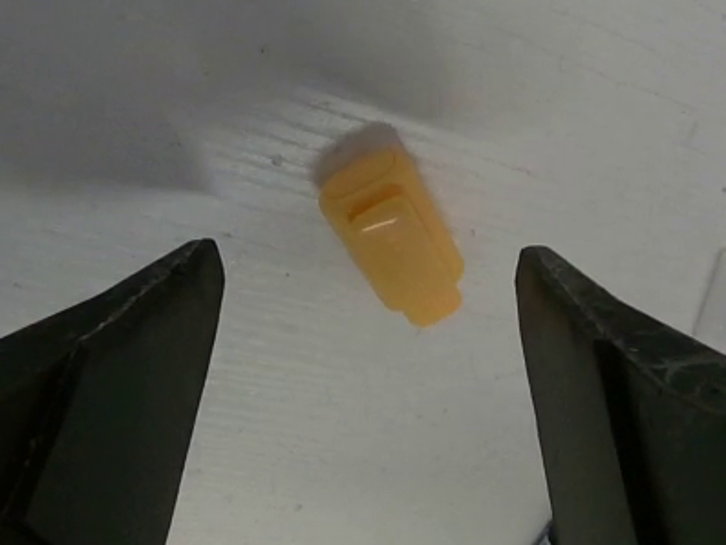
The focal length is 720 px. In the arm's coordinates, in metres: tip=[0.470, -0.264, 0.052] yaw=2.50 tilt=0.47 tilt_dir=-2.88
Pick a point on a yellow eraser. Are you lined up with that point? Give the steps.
Yellow eraser: at (379, 207)
Going straight down, the gripper lands at: (344, 209)
Error right in the picture ≈ 0.008 m
Error up in the picture ≈ 0.001 m
Picture right, in the arm's axes = (cos(yaw), sin(yaw)) = (cos(2.50), sin(2.50)) = (-0.801, 0.598)
Picture up, in the arm's axes = (-sin(yaw), cos(yaw)) = (-0.598, -0.801)
Move = error right · picture right + error up · picture up = 0.008 · (-0.801, 0.598) + 0.001 · (-0.598, -0.801) = (-0.007, 0.004) m
New position = tip + move = (0.470, -0.264) + (-0.007, 0.004) = (0.463, -0.260) m
Length of the move = √((-0.007)² + 0.004²) = 0.008 m
Lined up (within 0.02 m)? 0.008 < 0.02, so yes
